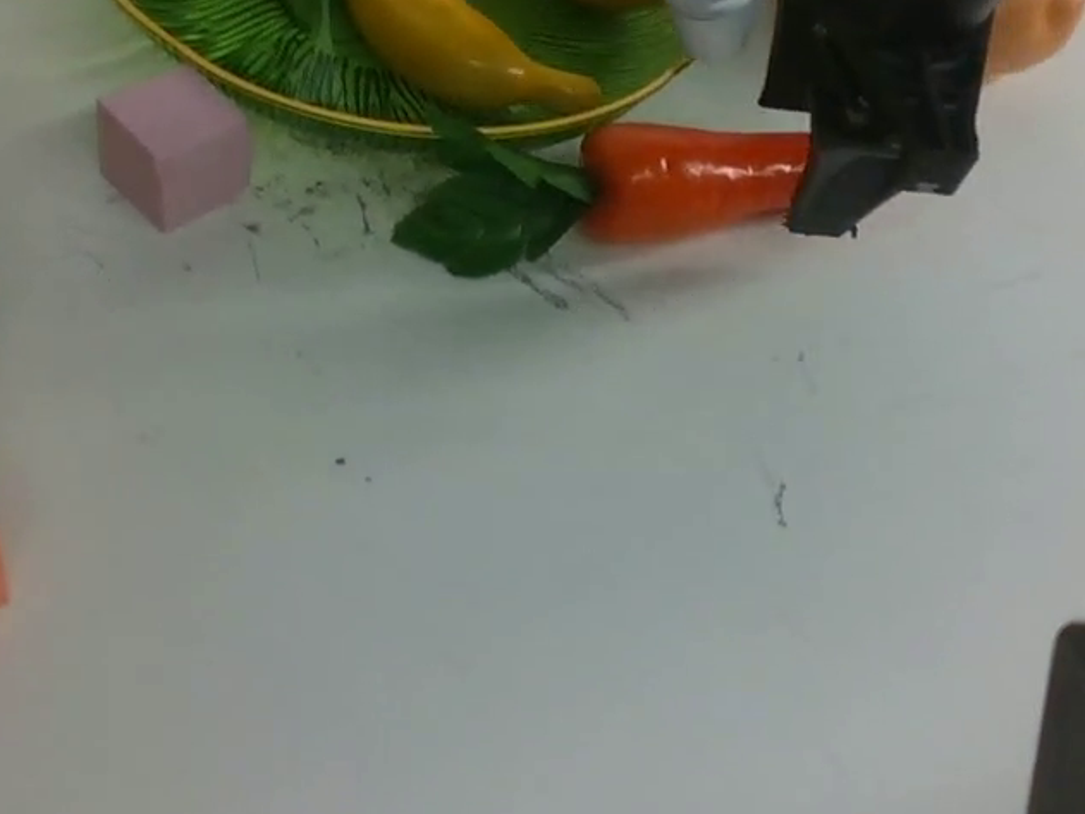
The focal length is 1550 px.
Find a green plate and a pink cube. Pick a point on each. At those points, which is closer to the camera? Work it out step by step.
Green plate: at (269, 42), depth ≈ 55.7 cm
Pink cube: at (171, 124), depth ≈ 48.8 cm
Depths: 48.8 < 55.7
Closer: pink cube
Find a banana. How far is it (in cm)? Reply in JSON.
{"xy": [437, 42], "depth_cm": 53.6}
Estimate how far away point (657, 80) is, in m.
0.521
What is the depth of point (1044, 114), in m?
0.625
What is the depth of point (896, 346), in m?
0.533
